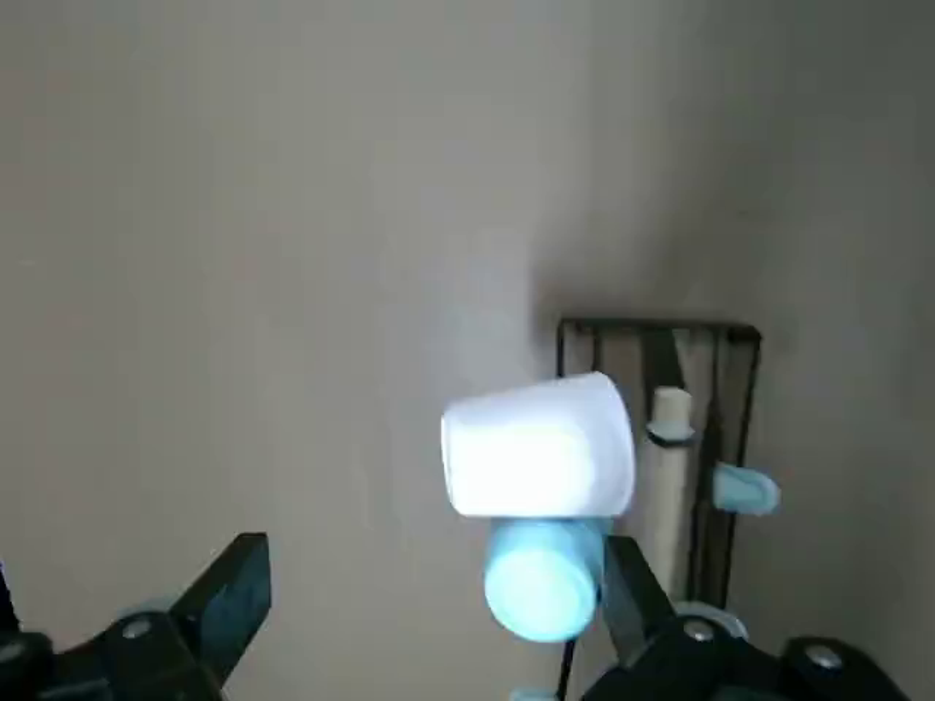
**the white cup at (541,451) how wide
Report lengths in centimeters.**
about 9.0 cm

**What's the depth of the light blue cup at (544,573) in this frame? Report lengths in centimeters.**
about 28.3 cm

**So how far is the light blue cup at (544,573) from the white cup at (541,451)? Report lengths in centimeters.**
about 6.5 cm

